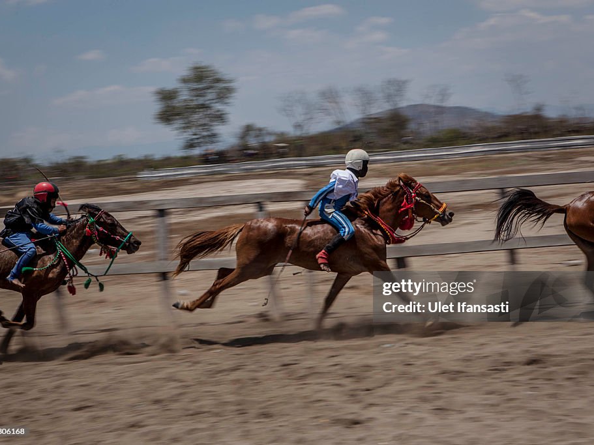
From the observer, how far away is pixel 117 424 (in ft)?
16.0

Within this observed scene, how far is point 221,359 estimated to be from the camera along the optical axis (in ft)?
21.5

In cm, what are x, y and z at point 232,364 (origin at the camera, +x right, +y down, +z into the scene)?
(-65, 142, 632)

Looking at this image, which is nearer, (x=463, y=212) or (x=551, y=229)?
(x=551, y=229)

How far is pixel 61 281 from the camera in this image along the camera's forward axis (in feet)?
24.5

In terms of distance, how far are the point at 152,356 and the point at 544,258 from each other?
6.19m

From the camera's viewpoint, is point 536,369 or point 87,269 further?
point 87,269

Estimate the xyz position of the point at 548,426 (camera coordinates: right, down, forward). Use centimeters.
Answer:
(167, 136, 416)

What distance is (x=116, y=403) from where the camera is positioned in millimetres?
5386

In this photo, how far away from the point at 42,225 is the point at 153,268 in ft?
4.68

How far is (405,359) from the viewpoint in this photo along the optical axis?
594 cm

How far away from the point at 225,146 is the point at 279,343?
25.8 m

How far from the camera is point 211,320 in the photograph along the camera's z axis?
8.20 meters

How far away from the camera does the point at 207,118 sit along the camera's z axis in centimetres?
3860

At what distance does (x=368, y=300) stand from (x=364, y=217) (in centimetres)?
162

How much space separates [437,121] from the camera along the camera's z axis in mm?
33221

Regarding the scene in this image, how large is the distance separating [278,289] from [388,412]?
15.9 feet

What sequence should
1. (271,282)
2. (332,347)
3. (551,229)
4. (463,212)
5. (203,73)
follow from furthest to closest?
(203,73) > (463,212) > (551,229) > (271,282) > (332,347)

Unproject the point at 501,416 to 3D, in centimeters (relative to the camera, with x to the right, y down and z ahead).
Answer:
(143, 135, 439)

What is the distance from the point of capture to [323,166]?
24127 mm

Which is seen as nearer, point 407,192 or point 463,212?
point 407,192

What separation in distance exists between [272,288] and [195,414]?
3064mm

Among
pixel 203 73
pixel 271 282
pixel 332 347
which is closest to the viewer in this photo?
pixel 332 347
